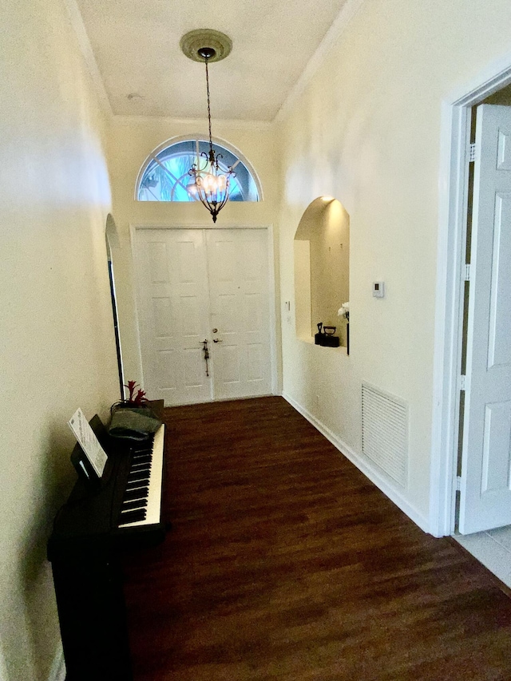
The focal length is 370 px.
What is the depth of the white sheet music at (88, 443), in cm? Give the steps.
Endpoints: (73, 414), (104, 469)
True size: about 29.4 cm
Apparent size = sqrt((104 - 73)^2 + (469 - 414)^2) = 63 px
Distance = focal length * true size / apparent size = 370 * 29.4 / 63 = 172.7 cm
